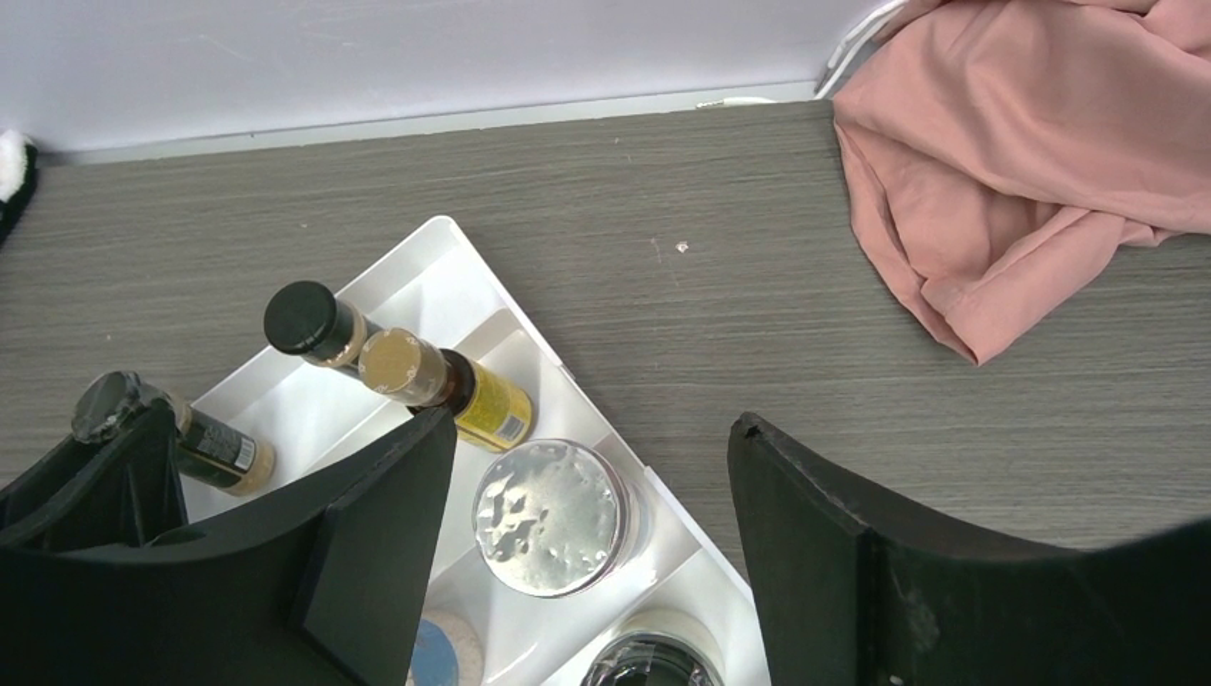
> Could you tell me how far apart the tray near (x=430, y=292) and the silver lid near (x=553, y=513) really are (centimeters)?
~24.7 centimeters
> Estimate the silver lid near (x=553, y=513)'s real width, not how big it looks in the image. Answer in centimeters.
~5.7 centimeters
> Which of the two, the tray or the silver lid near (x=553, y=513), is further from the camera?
The tray
